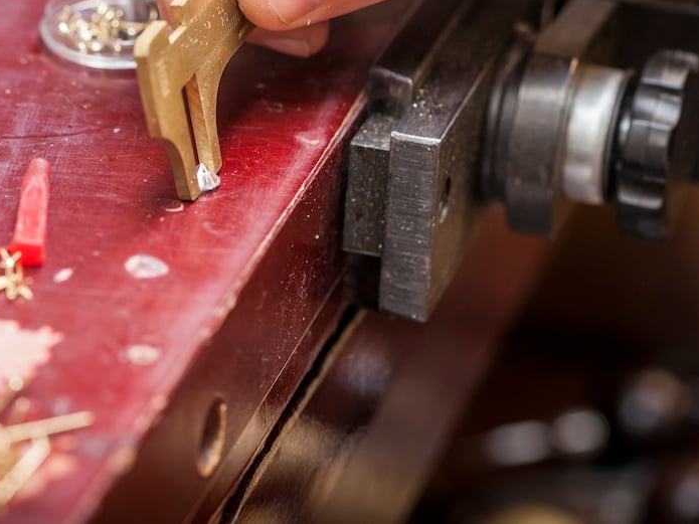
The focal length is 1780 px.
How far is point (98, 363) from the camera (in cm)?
33.4
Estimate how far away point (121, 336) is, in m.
0.340
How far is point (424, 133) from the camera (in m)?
0.396
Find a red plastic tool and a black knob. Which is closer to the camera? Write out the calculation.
Red plastic tool: pixel (31, 215), depth ≈ 36.5 cm
Black knob: pixel (657, 145), depth ≈ 41.7 cm
Comparison: 36.5 < 41.7
Closer: red plastic tool
